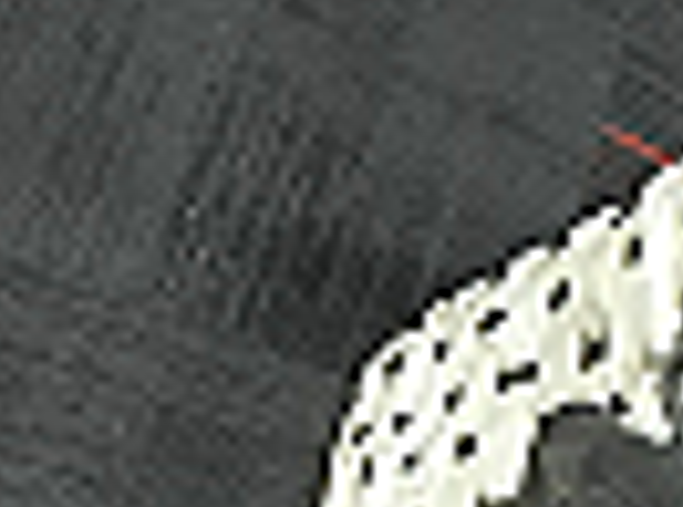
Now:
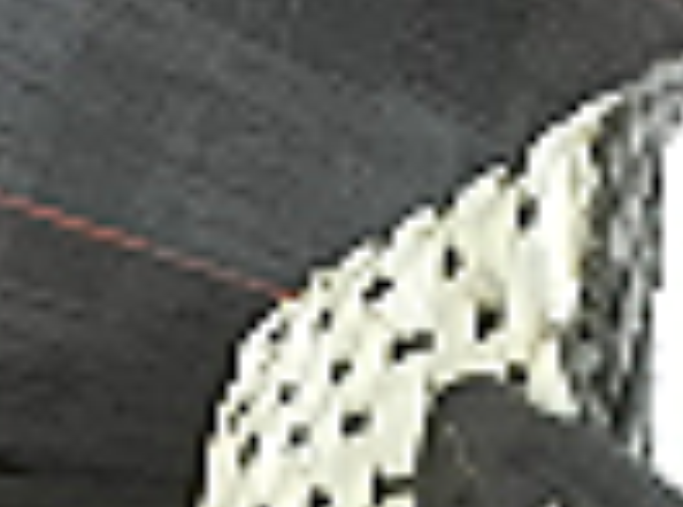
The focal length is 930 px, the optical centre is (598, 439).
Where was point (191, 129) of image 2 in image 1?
[285, 506]
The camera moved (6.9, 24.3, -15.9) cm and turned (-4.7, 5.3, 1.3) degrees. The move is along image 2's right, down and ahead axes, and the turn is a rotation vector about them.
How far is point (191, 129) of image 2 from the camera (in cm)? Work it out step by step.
Match in image 1: (285, 506)
Lens distortion: small
Corrected for the turn = (285, 506) rotated by (4.7, -5.3, -1.3) degrees = (188, 439)
Parallax in y = 439 - 129 = 310 px
Pixels from centre = 439 - 439 = 0 px
Depth = (focal length * move down - pixels from centre * move ahead) / parallax = (930 * 24.3 - 0 * (-15.9)) / 310 = (22599 - 0) / 310 = 22599 / 310 = 72.9 cm
